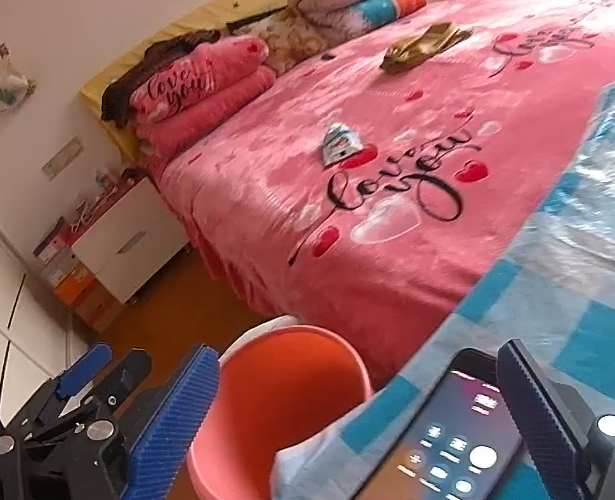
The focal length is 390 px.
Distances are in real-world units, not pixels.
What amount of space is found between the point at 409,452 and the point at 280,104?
1391 millimetres

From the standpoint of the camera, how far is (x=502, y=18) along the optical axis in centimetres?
104.7

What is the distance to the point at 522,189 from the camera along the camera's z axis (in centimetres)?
44.2

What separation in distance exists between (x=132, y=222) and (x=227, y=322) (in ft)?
2.408

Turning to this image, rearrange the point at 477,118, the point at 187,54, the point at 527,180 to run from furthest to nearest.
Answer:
the point at 187,54 → the point at 477,118 → the point at 527,180

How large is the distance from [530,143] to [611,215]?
1.037 feet

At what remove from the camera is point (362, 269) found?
475 mm

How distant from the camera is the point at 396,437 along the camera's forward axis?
205 mm

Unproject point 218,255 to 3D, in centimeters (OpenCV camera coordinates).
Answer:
(-26.1, 1.5, 112.1)

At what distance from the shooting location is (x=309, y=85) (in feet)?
4.608

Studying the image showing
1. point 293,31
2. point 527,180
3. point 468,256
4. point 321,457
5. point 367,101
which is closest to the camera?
point 321,457

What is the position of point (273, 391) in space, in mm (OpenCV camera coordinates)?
(-45, 173, 461)

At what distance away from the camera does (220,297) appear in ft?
4.967

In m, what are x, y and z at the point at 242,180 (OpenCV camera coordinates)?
(-0.165, -0.172, 0.955)

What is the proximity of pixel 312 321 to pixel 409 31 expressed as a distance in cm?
138.9

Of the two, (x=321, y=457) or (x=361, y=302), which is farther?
(x=361, y=302)

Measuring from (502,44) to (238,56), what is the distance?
1.118 m

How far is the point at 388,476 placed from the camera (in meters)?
0.185

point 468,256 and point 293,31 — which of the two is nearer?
point 468,256

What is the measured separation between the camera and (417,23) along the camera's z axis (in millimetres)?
1528

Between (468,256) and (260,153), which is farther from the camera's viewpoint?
(260,153)

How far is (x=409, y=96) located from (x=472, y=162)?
40.7 cm

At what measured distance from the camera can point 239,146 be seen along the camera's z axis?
3.997 ft
